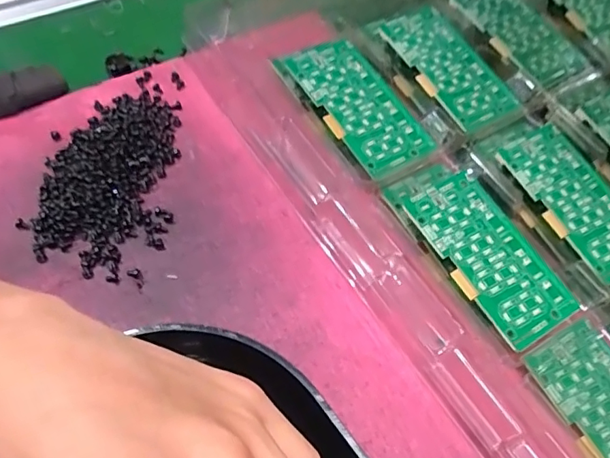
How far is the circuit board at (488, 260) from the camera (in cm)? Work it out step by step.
Endpoints: (420, 180), (548, 334)
Physical span ≈ 10.4 cm
Span in the image = √((548 - 420)² + (334 - 180)²) = 200 px
Focal length ≈ 520 px
Depth = focal length × physical span / span in the image = 520 × 10.4 / 200 = 27.0 cm
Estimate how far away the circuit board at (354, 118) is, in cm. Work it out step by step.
Endpoints: (305, 49), (410, 165)
Physical span ≈ 9.3 cm
Span in the image = √((410 - 305)² + (165 - 49)²) = 156 px
Depth = focal length × physical span / span in the image = 520 × 9.3 / 156 = 31.0 cm
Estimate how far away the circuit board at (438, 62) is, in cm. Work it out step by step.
Endpoints: (397, 15), (494, 123)
Physical span ≈ 9.1 cm
Span in the image = √((494 - 397)² + (123 - 15)²) = 145 px
Depth = focal length × physical span / span in the image = 520 × 9.1 / 145 = 32.6 cm
